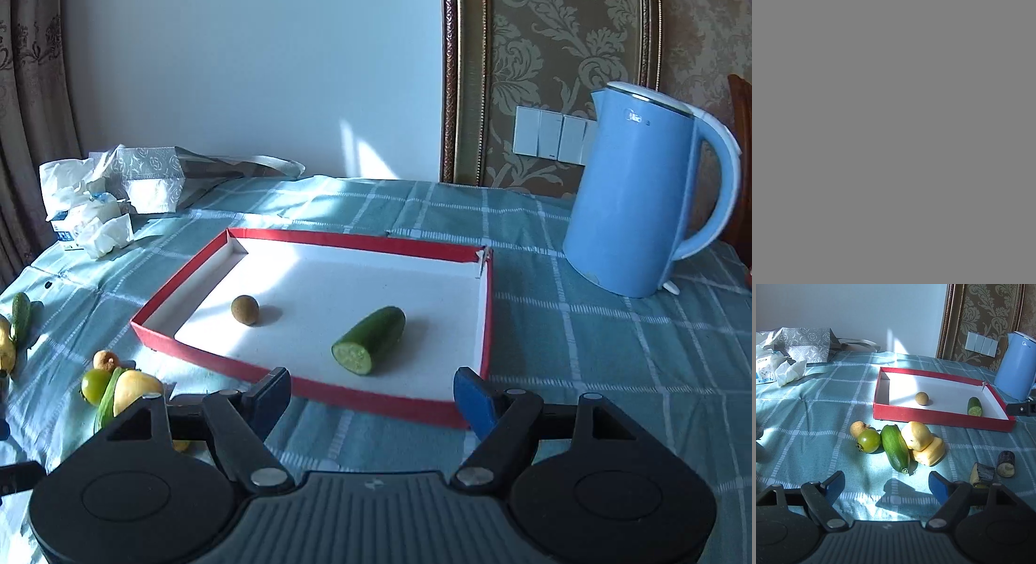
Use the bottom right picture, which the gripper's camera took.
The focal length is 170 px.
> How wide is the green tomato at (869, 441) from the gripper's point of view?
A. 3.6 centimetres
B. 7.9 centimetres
A.
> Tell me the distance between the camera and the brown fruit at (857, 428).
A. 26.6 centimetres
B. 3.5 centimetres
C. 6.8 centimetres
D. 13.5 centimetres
A.
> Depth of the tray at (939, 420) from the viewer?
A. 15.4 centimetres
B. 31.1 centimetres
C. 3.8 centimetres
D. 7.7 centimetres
B.
